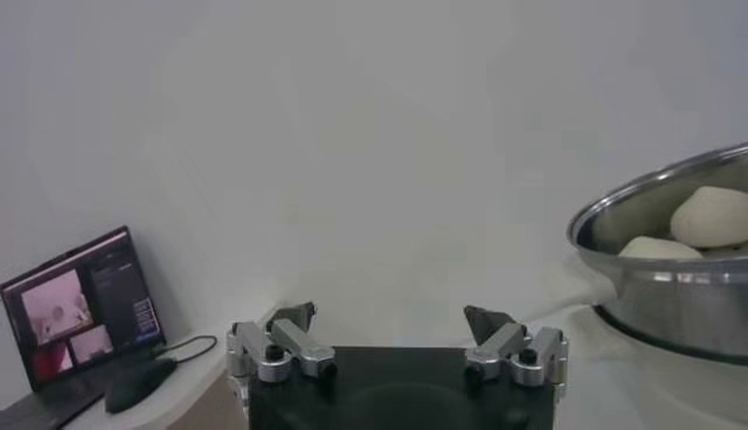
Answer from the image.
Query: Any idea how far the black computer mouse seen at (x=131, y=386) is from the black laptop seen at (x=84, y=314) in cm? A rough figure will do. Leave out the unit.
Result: 40
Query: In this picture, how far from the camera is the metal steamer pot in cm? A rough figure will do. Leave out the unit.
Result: 26
